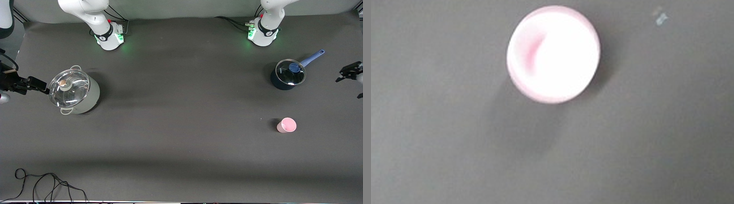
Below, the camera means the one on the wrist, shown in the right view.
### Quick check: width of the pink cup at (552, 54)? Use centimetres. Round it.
Around 8 cm, I'd say.

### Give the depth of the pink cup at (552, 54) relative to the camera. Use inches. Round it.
Roughly 19 in from the viewpoint.

